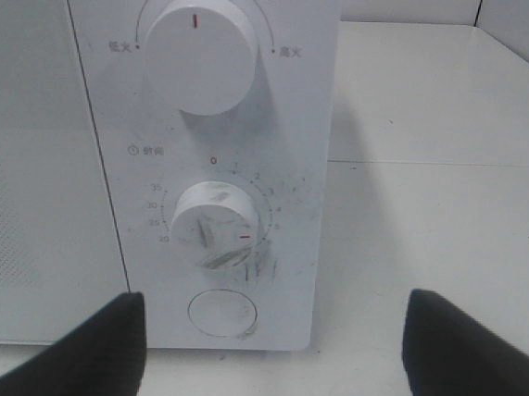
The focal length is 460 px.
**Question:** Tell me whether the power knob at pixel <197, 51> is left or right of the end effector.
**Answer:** left

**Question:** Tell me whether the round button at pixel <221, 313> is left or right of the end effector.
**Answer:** left

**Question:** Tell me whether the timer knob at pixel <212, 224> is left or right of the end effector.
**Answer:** left

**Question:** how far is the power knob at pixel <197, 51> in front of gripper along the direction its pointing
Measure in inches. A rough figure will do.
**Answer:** 2

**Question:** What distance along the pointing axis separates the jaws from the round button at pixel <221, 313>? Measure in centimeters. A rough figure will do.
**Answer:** 10

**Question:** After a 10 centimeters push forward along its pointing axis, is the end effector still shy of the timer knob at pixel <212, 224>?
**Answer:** No.

